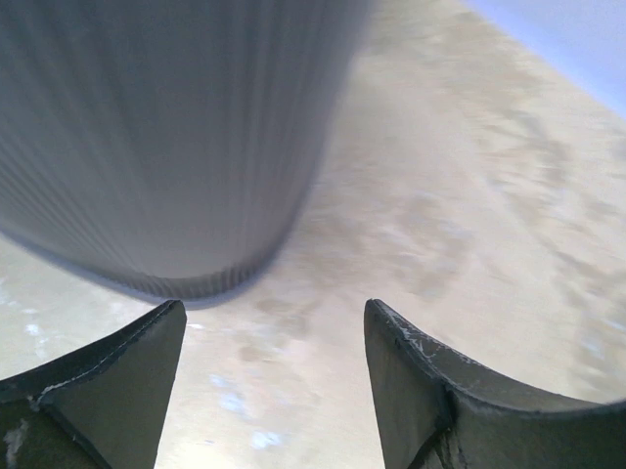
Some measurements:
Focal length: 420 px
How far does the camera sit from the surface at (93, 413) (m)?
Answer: 0.076 metres
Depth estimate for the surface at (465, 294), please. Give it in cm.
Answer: 36.6 centimetres
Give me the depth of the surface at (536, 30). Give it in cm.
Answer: 44.0 centimetres
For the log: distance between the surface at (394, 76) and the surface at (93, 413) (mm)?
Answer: 393 millimetres
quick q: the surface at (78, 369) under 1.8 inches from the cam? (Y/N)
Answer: N
